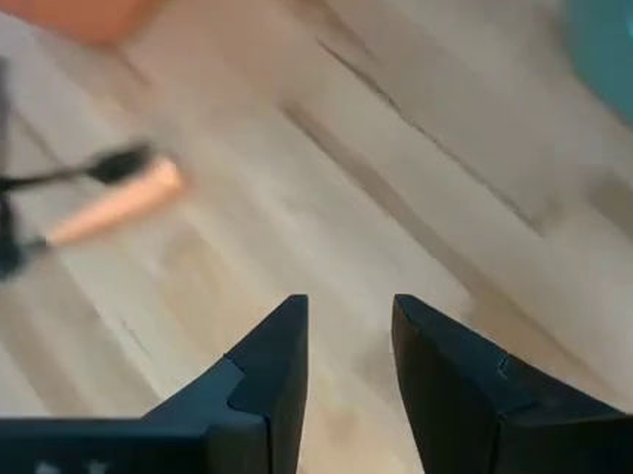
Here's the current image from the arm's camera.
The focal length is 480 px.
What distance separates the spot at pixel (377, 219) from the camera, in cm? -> 26.2
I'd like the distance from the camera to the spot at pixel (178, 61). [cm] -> 31.4
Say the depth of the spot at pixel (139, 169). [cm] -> 31.3
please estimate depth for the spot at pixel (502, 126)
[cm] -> 24.5
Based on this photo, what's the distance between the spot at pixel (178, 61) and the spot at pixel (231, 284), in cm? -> 15.1
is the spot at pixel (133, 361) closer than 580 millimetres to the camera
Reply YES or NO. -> YES
